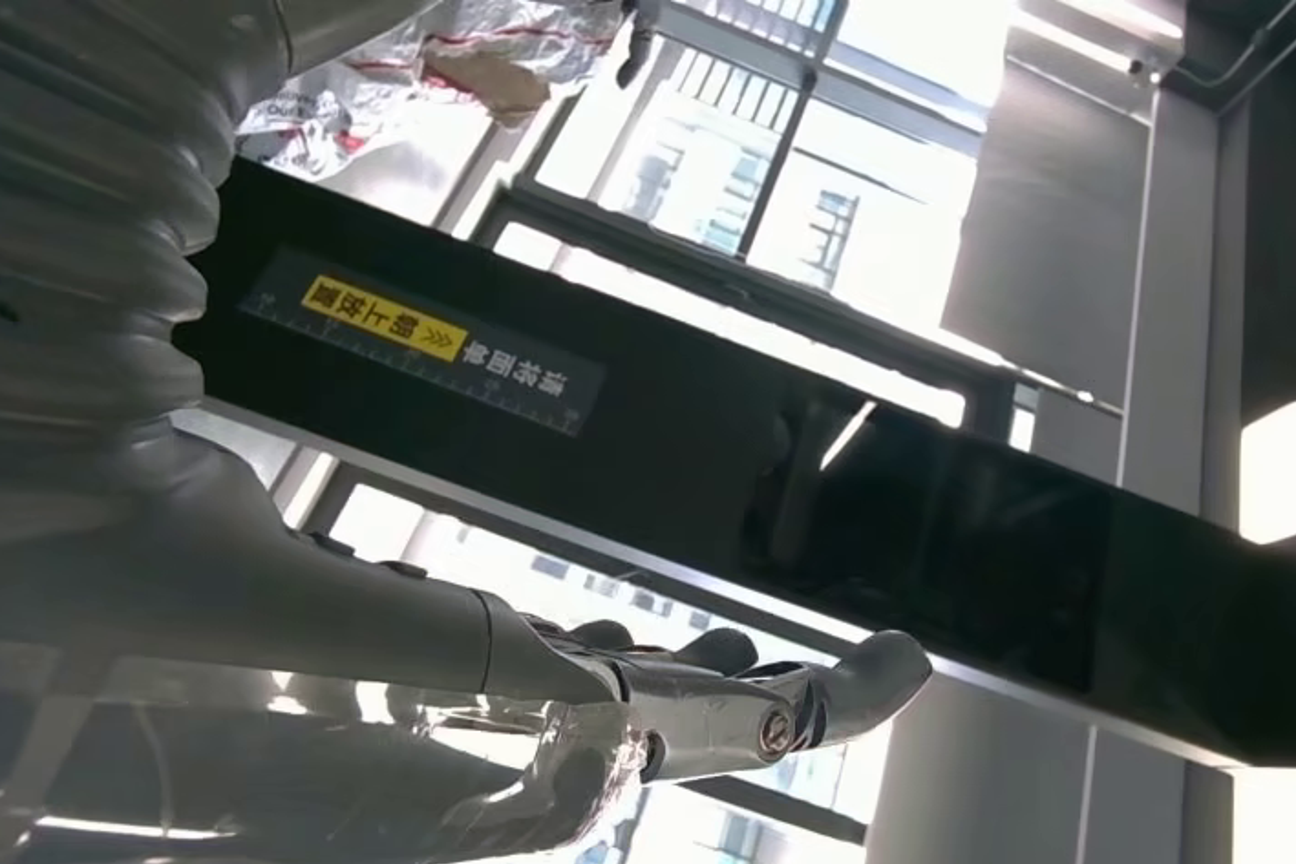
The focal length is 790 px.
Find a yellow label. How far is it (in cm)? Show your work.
Pixel: (333, 296)
Endpoints: (309, 289), (459, 346)
Span in the image = √((459 − 309)² + (346 − 289)²) = 160 px
Actual span ≈ 8.7 cm
Distance = focal length × actual span / span in the image = 790 × 8.7 / 160 = 43.0 cm
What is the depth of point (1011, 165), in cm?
355.7
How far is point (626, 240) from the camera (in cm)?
292.9
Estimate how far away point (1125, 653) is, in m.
0.471
